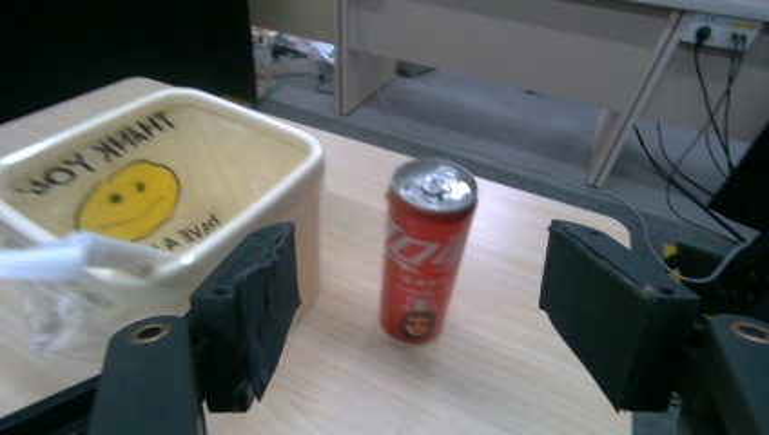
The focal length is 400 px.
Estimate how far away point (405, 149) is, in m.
1.73
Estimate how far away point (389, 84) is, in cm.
220.3
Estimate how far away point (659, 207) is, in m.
1.53
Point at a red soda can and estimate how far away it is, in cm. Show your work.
Position in the image: (428, 249)
Edge pixels: (386, 240), (459, 260)
Size in pixels = √((459 − 386)² + (260 − 240)²) = 76 px
True size ≈ 5.0 cm
Depth = focal length × true size / size in pixels = 400 × 5.0 / 76 = 26.3 cm
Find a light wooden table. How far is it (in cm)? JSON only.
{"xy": [506, 372], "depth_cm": 31.2}
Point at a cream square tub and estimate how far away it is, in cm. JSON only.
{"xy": [300, 182], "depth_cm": 24.5}
